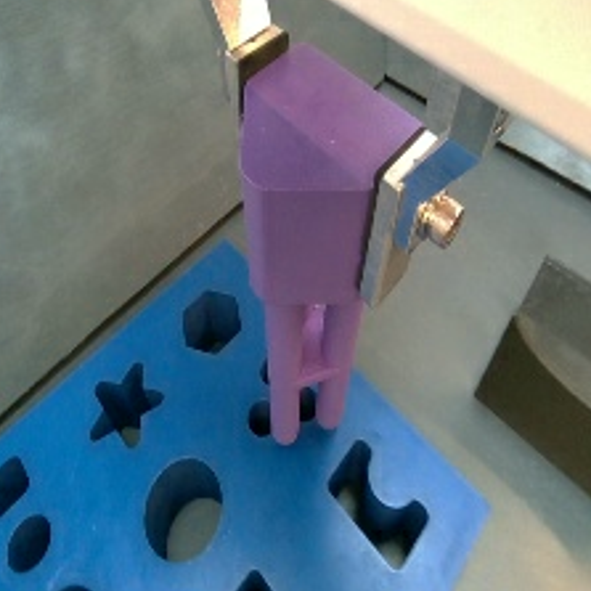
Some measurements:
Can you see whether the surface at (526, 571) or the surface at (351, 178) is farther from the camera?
the surface at (526, 571)
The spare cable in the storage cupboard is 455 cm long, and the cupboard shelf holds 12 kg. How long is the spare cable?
455 cm
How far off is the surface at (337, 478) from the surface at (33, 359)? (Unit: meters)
0.244 m
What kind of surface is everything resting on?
Things are resting on a plain grey surface with a grey wall beside it.
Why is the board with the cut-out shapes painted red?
The board with the cut-out shapes is actually blue, not red.
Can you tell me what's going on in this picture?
A gripper holds a purple piece with rounded prongs above a blue board that has holes of various shapes, with a dark block off to the right.
